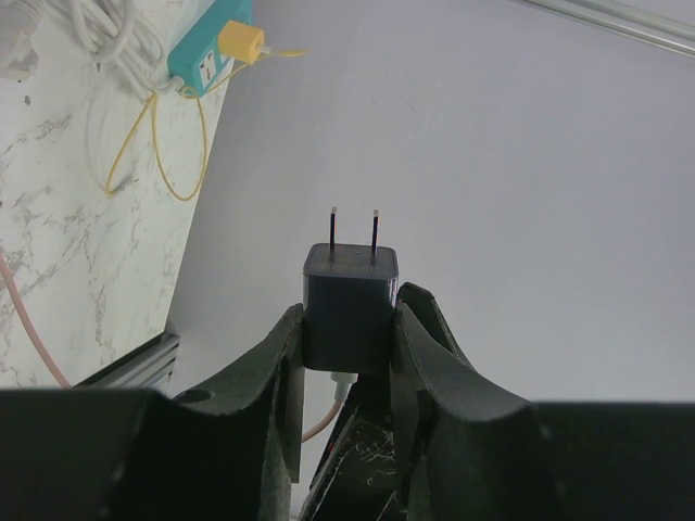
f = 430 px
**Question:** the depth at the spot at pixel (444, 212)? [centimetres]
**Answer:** About 71.4 cm

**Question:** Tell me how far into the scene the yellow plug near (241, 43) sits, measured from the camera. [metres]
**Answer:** About 0.506 m

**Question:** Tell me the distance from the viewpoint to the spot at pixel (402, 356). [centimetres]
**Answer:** About 11.1 cm

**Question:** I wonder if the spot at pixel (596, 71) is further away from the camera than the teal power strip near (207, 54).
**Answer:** Yes

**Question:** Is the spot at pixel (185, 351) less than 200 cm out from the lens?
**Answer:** Yes

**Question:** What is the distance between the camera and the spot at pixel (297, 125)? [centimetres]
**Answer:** About 70.9 cm

